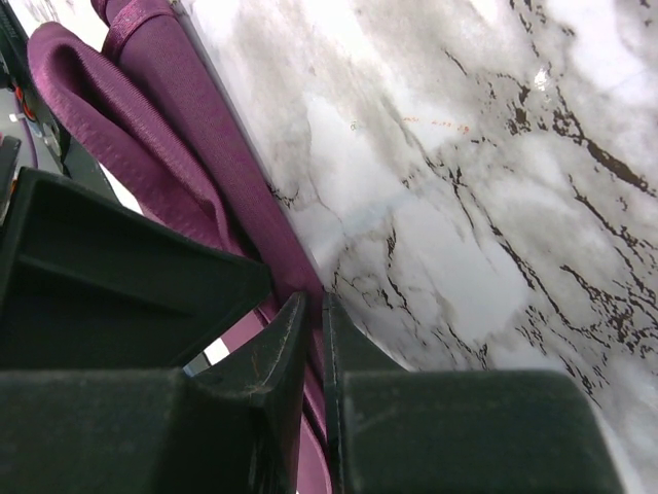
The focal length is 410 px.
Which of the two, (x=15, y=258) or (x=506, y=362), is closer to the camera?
(x=15, y=258)

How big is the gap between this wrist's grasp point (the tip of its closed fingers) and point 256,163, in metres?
0.056

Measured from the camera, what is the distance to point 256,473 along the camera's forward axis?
0.066m

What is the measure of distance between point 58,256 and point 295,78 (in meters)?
0.080

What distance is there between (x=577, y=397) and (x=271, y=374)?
0.058 meters

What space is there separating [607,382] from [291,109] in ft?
0.358

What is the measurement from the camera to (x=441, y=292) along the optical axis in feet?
0.366

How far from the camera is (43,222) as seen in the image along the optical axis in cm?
10.1

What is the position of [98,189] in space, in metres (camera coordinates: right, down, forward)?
(-0.202, -0.051, 0.346)

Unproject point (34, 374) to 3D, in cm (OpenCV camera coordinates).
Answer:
(-2.6, 1.1, 3.4)

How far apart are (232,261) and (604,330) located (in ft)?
0.353

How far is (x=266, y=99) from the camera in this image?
13.1 centimetres

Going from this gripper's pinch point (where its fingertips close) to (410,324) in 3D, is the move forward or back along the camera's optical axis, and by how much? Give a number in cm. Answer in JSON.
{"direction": "back", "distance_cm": 2.3}

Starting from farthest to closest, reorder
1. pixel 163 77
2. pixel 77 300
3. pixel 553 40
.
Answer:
pixel 163 77 > pixel 77 300 > pixel 553 40

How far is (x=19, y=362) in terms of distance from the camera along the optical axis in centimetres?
8.7

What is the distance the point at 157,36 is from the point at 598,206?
0.469 ft

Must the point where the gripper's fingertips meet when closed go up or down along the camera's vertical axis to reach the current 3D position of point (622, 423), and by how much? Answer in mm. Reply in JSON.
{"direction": "down", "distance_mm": 19}

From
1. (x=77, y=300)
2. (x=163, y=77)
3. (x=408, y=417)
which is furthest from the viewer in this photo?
(x=163, y=77)

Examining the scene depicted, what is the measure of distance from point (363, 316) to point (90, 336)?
8.3 cm

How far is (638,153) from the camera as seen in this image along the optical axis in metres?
0.067

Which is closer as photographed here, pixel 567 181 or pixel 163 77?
pixel 567 181

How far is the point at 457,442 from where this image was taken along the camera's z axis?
1.19 inches

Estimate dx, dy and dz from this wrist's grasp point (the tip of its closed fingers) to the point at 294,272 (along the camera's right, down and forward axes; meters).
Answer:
(-0.008, -0.011, 0.001)

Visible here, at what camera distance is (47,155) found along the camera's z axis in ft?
1.404

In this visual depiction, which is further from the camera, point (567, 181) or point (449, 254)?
point (449, 254)

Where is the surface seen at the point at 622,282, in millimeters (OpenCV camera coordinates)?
(56, 6, 77)

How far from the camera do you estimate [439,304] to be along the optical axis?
0.114 meters
